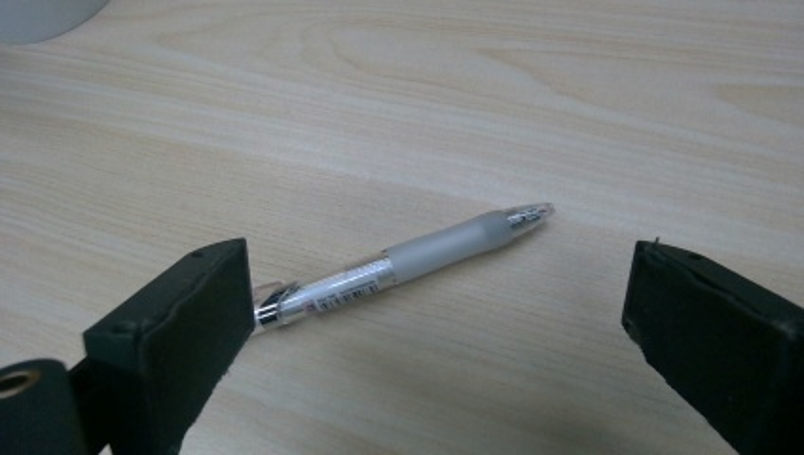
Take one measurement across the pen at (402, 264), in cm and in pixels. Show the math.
Physical span ≈ 1.2 cm
Edges: (395, 245), (408, 280)
Span in pixels = √((408 - 395)² + (280 - 245)²) = 37 px
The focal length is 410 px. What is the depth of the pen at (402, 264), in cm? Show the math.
Distance = focal length × physical span / span in pixels = 410 × 1.2 / 37 = 13.3 cm
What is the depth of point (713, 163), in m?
0.140
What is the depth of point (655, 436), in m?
0.112
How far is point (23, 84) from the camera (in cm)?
20.0
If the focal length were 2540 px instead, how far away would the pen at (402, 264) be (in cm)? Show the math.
Distance = focal length × physical span / span in pixels = 2540 × 1.2 / 37 = 82.4 cm
